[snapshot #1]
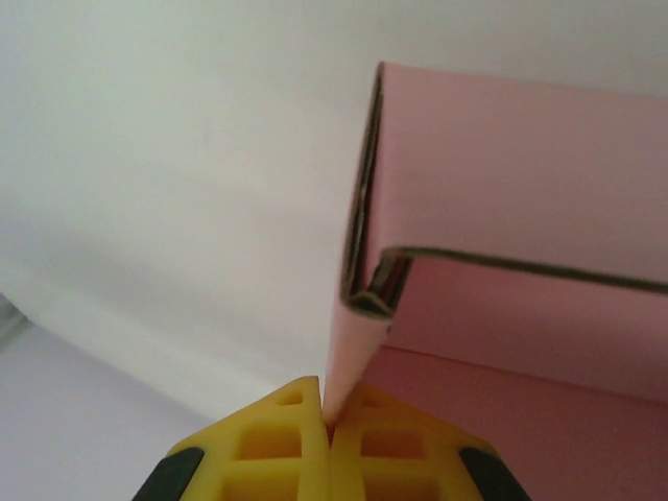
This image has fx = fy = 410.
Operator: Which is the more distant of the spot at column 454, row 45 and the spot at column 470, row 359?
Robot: the spot at column 470, row 359
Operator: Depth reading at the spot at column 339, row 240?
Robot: 16.2 cm
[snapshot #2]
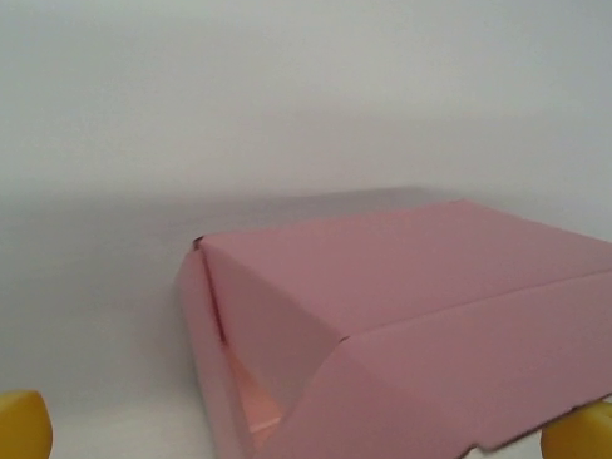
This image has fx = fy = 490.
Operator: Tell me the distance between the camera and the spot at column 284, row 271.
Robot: 15.5 cm
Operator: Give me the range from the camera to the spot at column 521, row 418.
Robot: 8.0 cm
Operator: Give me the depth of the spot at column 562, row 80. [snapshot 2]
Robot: 40.5 cm
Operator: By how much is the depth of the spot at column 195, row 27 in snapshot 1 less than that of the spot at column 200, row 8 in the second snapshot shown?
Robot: 16.1 cm
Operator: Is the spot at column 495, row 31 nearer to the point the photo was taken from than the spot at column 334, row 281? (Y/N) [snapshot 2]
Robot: N
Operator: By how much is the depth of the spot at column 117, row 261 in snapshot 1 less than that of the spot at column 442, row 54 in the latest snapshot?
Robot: 6.7 cm
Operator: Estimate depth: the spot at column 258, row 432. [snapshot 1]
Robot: 7.1 cm
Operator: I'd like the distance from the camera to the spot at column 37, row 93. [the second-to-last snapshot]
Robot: 18.9 cm
